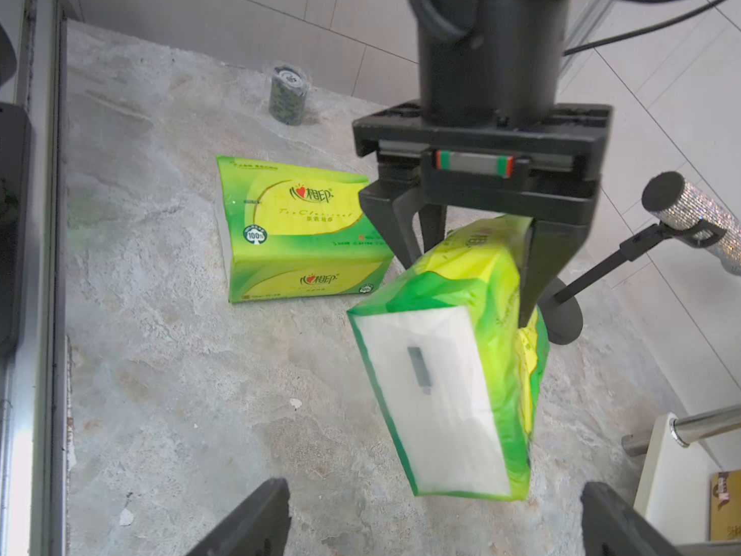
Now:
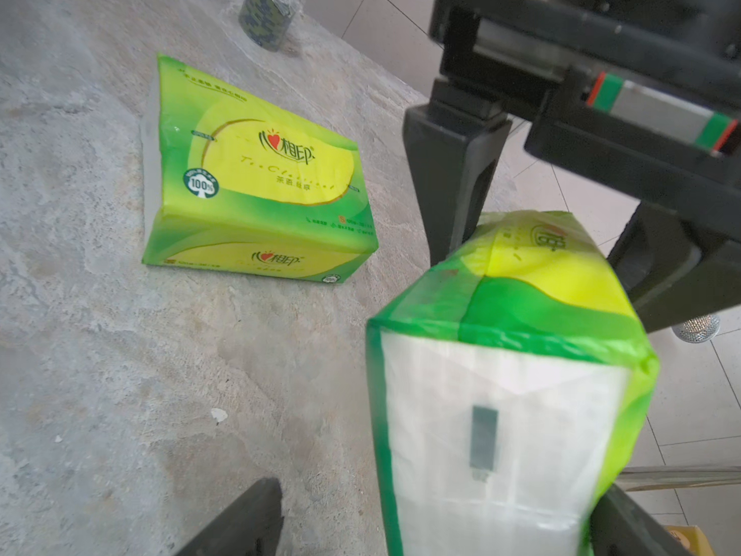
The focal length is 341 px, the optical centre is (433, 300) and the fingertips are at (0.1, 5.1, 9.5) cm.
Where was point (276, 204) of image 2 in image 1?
[309, 237]
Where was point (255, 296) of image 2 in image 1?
[310, 313]
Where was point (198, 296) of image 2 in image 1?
[269, 320]
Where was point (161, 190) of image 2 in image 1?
[230, 246]
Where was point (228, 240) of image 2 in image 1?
[280, 271]
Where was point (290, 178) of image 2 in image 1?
[316, 215]
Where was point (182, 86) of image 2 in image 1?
[233, 172]
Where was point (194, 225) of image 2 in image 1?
[255, 265]
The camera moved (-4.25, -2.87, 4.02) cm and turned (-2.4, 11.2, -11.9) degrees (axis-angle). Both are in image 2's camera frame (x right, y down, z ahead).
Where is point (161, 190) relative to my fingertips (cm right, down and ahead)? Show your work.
In image 1: (230, 246)
Lens distortion: small, but non-square pixels can throw off triangulation
Depth by eye ≈ 17.2 cm
Right of the camera ≈ -13.8 cm
Down from the camera ≈ -5.2 cm
From the fingertips = (right, down, depth) - fingertips = (-13.8, -5.2, 17.2) - (0.1, 5.1, 9.5) = (-13.9, -10.3, 7.7) cm
Between the fingers? no
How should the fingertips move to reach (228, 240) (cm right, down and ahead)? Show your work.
In image 1: (280, 271)
Lens distortion: small
Corrected for the turn = (280, 271) rotated by (2.4, -11.2, 11.9) degrees = (203, 210)
Shift in y = 210 - 240 = -30 px
Pixels from centre = 210 - 300 = -90 px
Depth = (focal length * move down - pixels from centre * move ahead) / shift = (341 * (-2.87) - (-90) * 4.02) / (-30) = (-978.67 - (-361.8)) / (-30) = -616.87 / (-30) = 20.6 cm
Right of the camera ≈ -12.4 cm
Down from the camera ≈ -3.4 cm
From the fingertips = (right, down, depth) - fingertips = (-12.4, -3.4, 20.6) - (0.1, 5.1, 9.5) = (-12.5, -8.5, 11.1) cm
Between the fingers? no
